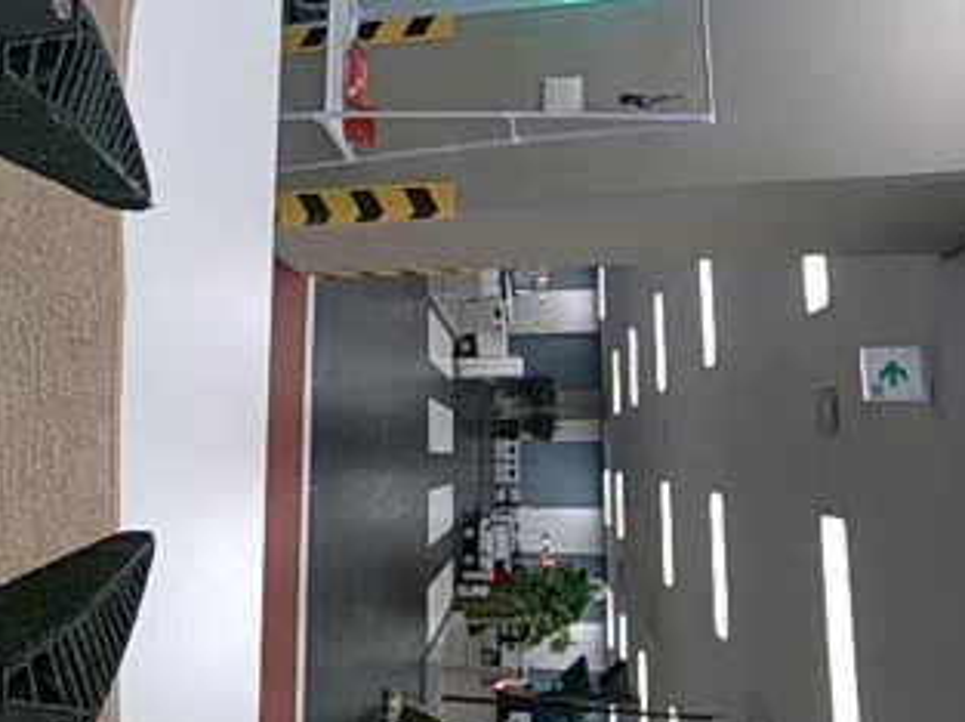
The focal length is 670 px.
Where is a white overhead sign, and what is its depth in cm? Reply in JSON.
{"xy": [892, 362], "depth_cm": 275.4}
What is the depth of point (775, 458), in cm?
464.2
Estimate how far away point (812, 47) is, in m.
2.078
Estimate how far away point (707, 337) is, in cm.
627.8
